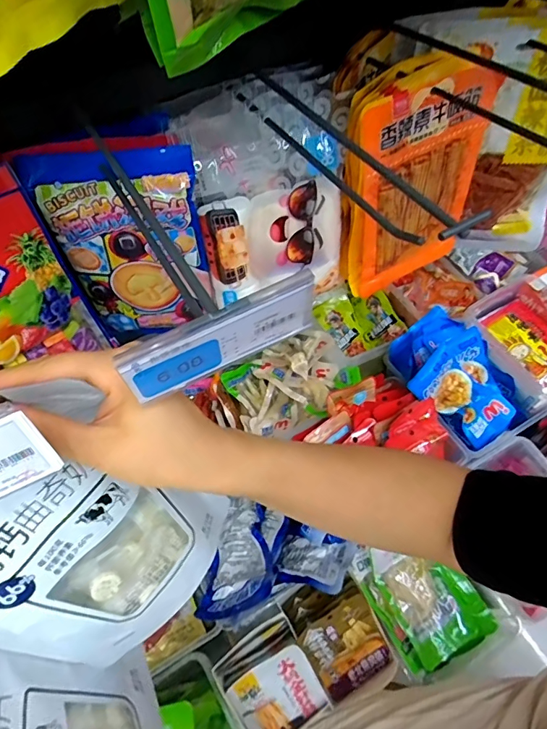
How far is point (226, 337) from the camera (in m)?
0.217
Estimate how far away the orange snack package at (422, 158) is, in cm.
49.3
